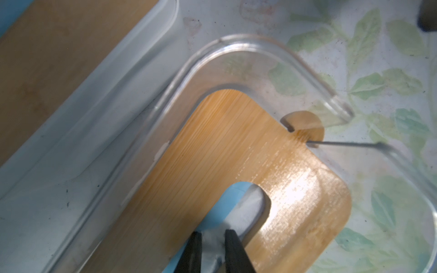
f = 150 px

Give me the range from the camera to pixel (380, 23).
149 mm or so.

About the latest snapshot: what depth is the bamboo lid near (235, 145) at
92 mm, roughly.

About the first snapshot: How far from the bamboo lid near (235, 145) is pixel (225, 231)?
Roughly 50 mm.

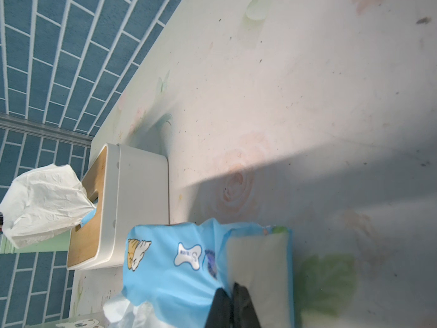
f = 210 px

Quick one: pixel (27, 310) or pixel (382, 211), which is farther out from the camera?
Pixel (27, 310), by depth.

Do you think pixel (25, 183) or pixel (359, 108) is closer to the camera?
The closer one is pixel (359, 108).

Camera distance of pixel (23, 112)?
Approximately 671 mm.

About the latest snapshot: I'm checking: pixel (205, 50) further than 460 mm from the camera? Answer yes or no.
no

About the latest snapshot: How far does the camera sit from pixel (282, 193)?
It's about 145 mm away.

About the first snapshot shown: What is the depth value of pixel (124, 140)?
Close to 149 mm.

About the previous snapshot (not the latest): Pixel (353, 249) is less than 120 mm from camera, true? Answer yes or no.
no

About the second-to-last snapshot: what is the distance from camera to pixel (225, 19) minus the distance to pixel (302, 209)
Around 48 mm, I think.

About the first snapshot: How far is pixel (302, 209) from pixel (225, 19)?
They're about 161 mm apart.

